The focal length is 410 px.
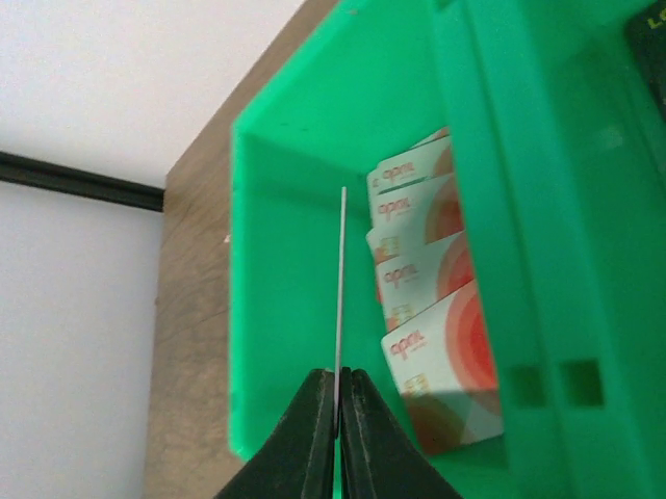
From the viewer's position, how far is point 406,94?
16.5 cm

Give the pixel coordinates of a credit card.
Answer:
(340,281)

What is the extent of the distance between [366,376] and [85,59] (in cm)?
42.8

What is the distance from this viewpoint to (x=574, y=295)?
0.06 meters

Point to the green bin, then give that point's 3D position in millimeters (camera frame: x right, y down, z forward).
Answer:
(273, 312), at (-23, 26, 165)

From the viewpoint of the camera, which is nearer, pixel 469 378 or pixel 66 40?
pixel 469 378

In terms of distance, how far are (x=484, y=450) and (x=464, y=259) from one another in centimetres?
7.2

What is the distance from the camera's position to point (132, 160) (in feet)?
1.79

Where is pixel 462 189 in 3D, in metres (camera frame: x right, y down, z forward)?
(0.027, -0.012, 0.084)

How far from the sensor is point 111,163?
55.1 centimetres

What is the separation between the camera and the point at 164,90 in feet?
1.39

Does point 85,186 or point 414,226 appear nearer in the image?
point 414,226

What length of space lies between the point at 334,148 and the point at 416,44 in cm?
6.9

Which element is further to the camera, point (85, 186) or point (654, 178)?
point (85, 186)

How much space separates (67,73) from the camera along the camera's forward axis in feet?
1.28

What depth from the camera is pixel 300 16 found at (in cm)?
33.3

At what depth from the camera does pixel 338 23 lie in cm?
13.4

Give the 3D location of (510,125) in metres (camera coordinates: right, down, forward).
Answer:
(0.034, -0.024, 0.077)

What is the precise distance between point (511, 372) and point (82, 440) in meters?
0.58
